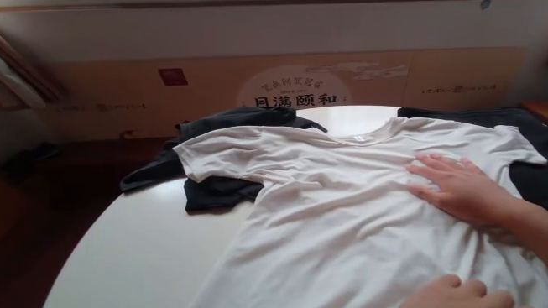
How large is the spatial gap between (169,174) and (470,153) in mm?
524

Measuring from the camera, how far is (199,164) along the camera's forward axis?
48.2 centimetres

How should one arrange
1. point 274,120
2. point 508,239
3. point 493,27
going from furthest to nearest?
point 493,27 > point 274,120 > point 508,239

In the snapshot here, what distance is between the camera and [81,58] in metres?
1.226

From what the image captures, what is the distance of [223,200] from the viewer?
433mm

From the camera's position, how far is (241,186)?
0.446 metres

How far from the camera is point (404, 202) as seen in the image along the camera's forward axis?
355mm

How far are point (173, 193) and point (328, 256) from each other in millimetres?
274

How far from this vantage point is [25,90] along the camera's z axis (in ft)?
4.239

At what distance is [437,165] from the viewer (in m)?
0.379

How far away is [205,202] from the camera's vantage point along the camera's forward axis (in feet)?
1.441

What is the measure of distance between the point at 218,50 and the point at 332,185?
1098 millimetres

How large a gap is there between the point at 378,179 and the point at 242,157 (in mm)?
234

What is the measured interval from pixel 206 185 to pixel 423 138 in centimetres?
40.0

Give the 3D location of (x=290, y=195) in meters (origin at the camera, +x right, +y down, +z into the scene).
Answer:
(0.028, 0.081, 0.407)

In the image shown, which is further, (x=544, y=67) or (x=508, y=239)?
(x=544, y=67)

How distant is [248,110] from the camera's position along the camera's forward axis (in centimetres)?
56.7

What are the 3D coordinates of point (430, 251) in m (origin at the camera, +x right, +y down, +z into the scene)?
(0.179, 0.149, 0.289)

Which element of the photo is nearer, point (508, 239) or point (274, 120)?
point (508, 239)

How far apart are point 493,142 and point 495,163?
0.069 meters

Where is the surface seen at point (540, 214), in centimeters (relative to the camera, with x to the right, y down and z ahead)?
(28.7, 8.8, 24.7)

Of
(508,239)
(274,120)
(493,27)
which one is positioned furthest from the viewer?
(493,27)
